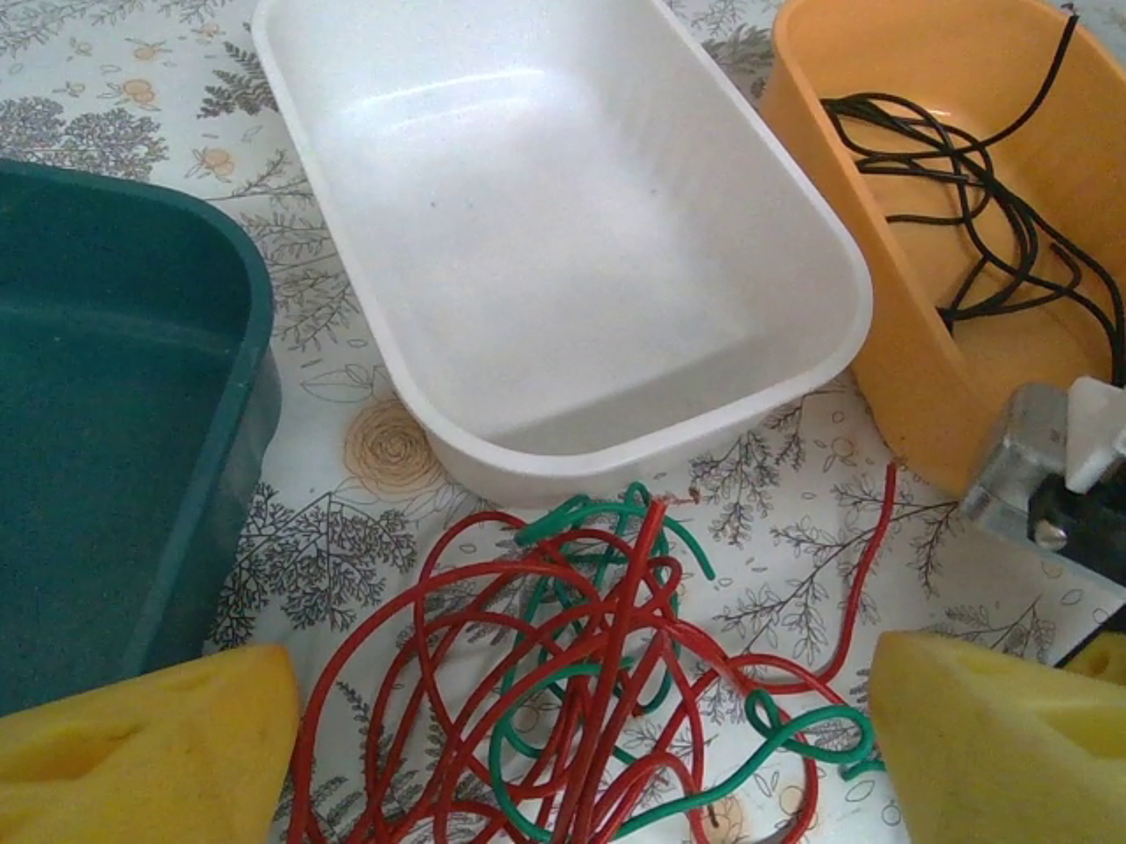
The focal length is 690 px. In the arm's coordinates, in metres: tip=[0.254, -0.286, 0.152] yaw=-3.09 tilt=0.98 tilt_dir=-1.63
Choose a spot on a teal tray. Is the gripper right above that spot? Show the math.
Teal tray: at (106, 458)
Spot straight below the gripper: (517, 748)
Error right in the picture ~ -0.142 m
Error up in the picture ~ 0.088 m
Picture right, in the arm's axes = (cos(yaw), sin(yaw)) = (cos(-3.09), sin(-3.09)) = (-0.999, -0.052)
Picture up, in the arm's axes = (-sin(yaw), cos(yaw)) = (0.052, -0.999)
Move = error right * picture right + error up * picture up = -0.142 * (-0.999, -0.052) + 0.088 * (0.052, -0.999) = (0.146, -0.081) m
New position = tip + move = (0.254, -0.286) + (0.146, -0.081) = (0.400, -0.367) m
Length of the move = sqrt(0.146**2 + (-0.081)**2) = 0.167 m
Lined up (within 0.02 m)? 0.167 >= 0.02, so no
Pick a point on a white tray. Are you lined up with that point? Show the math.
White tray: at (563, 264)
Spot straight below the gripper: (517, 748)
Error right in the picture ~ 0.015 m
Error up in the picture ~ 0.188 m
Picture right, in the arm's axes = (cos(yaw), sin(yaw)) = (cos(-3.09), sin(-3.09)) = (-0.999, -0.052)
Picture up, in the arm's axes = (-sin(yaw), cos(yaw)) = (0.052, -0.999)
Move = error right * picture right + error up * picture up = 0.015 * (-0.999, -0.052) + 0.188 * (0.052, -0.999) = (-0.005, -0.189) m
New position = tip + move = (0.254, -0.286) + (-0.005, -0.189) = (0.249, -0.475) m
Length of the move = sqrt((-0.005)**2 + (-0.189)**2) = 0.189 m
Lined up (within 0.02 m)? 0.189 >= 0.02, so no
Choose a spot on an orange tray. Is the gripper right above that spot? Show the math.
Orange tray: at (898, 387)
Spot straight below the gripper: (517, 748)
Error right in the picture ~ 0.134 m
Error up in the picture ~ 0.118 m
Picture right, in the arm's axes = (cos(yaw), sin(yaw)) = (cos(-3.09), sin(-3.09)) = (-0.999, -0.052)
Picture up, in the arm's axes = (-sin(yaw), cos(yaw)) = (0.052, -0.999)
Move = error right * picture right + error up * picture up = 0.134 * (-0.999, -0.052) + 0.118 * (0.052, -0.999) = (-0.128, -0.125) m
New position = tip + move = (0.254, -0.286) + (-0.128, -0.125) = (0.126, -0.411) m
Length of the move = sqrt((-0.128)**2 + (-0.125)**2) = 0.179 m
Lined up (within 0.02 m)? 0.179 >= 0.02, so no
